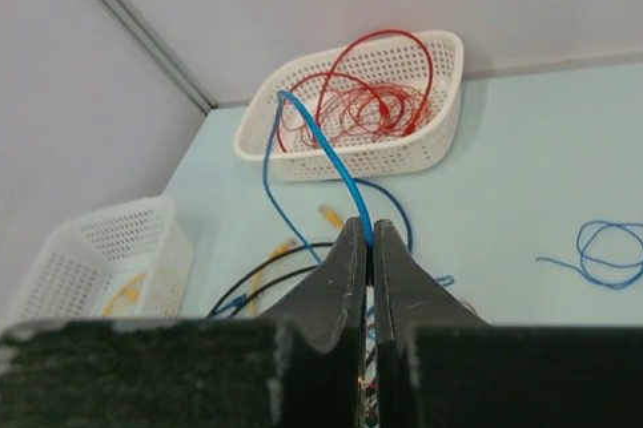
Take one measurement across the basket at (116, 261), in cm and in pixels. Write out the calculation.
True span ≈ 24.7 cm
Opposite edges: (36, 261), (192, 255)
Span in the image = √((192 − 36)² + (261 − 255)²) = 156 px
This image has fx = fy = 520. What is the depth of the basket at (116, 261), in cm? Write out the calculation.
Depth = focal length × true span / span in the image = 520 × 24.7 / 156 = 82.3 cm
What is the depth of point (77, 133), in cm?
87.6
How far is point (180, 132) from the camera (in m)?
1.06
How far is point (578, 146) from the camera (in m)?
0.65
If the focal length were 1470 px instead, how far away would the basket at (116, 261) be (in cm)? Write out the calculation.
Depth = focal length × true span / span in the image = 1470 × 24.7 / 156 = 232.8 cm
